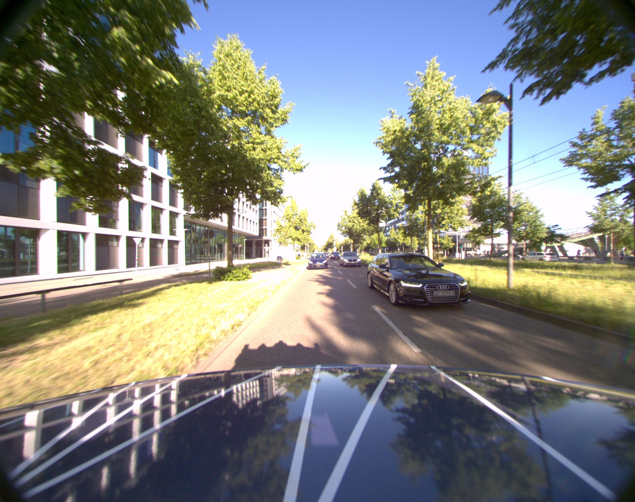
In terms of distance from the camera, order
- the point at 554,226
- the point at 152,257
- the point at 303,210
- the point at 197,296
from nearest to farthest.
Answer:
1. the point at 197,296
2. the point at 152,257
3. the point at 303,210
4. the point at 554,226

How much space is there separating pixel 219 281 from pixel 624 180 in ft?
77.4

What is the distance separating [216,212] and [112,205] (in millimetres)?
6358

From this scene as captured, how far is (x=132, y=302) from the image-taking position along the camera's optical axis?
23.5ft

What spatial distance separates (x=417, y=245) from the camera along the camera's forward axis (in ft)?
223

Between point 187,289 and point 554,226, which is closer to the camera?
point 187,289

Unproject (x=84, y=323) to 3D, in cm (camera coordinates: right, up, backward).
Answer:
(-549, -163, -523)

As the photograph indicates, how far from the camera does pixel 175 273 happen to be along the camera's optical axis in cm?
1987

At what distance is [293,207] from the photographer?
133ft

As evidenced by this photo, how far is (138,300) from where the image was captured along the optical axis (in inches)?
299

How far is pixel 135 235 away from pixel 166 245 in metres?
4.34

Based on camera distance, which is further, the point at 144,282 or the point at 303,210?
the point at 303,210

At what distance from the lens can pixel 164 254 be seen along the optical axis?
2485cm

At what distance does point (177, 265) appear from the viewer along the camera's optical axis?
26.9 metres

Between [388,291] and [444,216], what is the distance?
99.5 ft

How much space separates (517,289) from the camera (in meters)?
7.35

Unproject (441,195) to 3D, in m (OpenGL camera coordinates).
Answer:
(5.27, 2.48, -9.56)

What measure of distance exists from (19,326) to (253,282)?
7.70 m

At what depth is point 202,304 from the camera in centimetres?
702

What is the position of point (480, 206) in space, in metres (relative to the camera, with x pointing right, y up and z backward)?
(16.17, 4.66, -22.33)

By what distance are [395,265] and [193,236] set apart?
3332 centimetres

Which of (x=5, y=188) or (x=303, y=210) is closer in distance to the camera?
(x=5, y=188)

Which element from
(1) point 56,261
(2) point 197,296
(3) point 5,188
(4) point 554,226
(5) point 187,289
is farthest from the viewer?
(4) point 554,226
